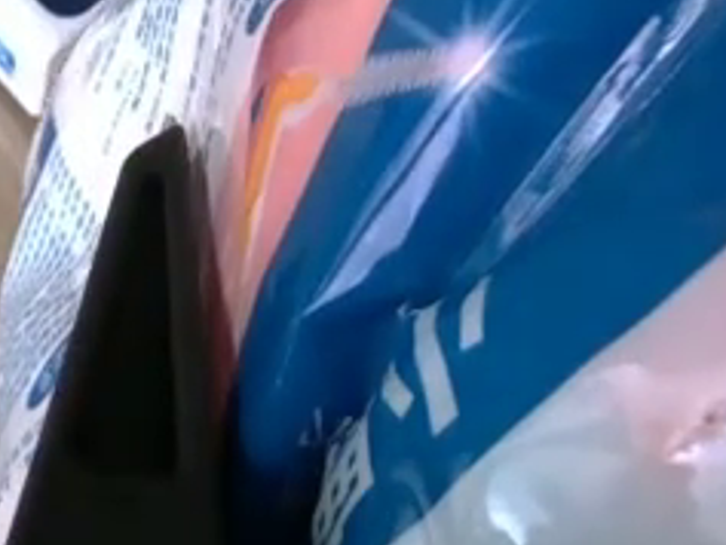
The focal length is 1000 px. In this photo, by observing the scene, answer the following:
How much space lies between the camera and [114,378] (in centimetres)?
8.0

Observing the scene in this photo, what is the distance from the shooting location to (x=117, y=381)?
0.08 metres

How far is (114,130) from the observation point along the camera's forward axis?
124mm

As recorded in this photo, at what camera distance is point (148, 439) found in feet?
0.26

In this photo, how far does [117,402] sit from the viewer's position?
0.08 meters

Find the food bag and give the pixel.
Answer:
(632, 295)

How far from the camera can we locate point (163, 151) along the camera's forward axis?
102mm

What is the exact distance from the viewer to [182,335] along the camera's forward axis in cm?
8.5

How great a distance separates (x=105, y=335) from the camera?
83 millimetres
